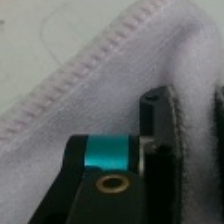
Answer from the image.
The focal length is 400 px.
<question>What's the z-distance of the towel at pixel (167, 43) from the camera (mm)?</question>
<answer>115 mm</answer>
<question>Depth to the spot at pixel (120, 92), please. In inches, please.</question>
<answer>4.6 in</answer>
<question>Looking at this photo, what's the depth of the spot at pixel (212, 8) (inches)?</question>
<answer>10.7 in</answer>
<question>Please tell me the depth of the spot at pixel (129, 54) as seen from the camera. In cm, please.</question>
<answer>11.2 cm</answer>
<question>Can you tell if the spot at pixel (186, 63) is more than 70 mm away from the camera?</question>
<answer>yes</answer>
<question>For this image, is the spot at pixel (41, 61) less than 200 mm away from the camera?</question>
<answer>no</answer>
